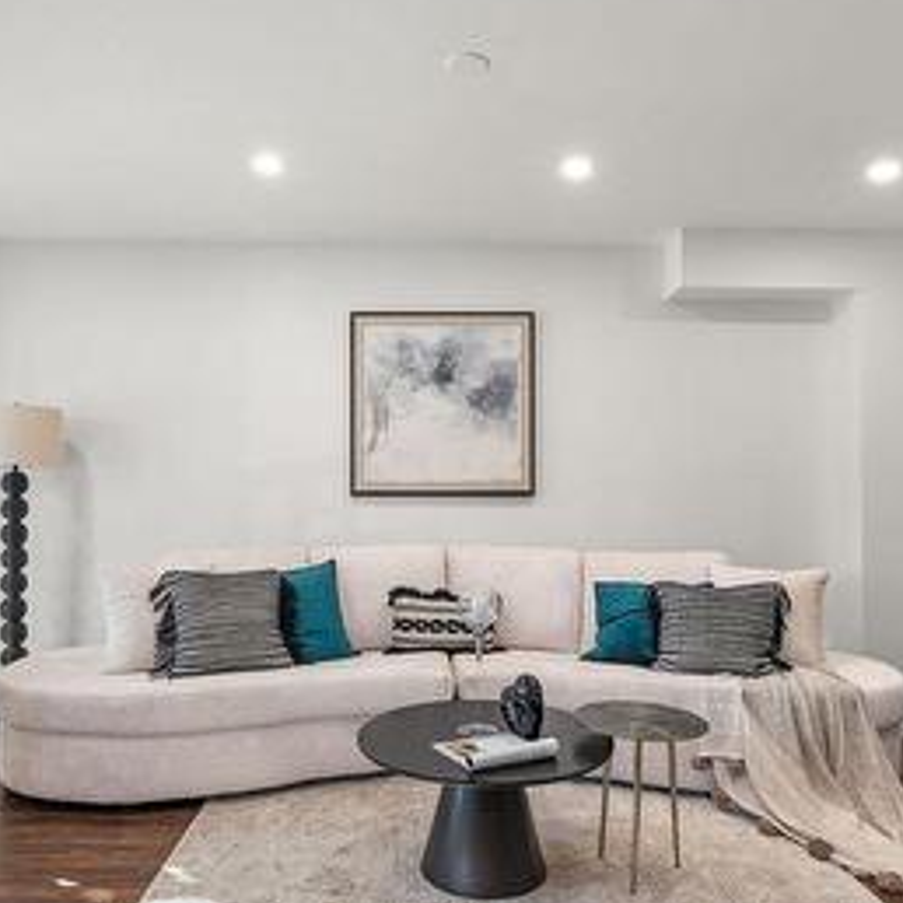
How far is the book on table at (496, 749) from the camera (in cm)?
256.2
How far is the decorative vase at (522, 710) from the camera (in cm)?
272.5
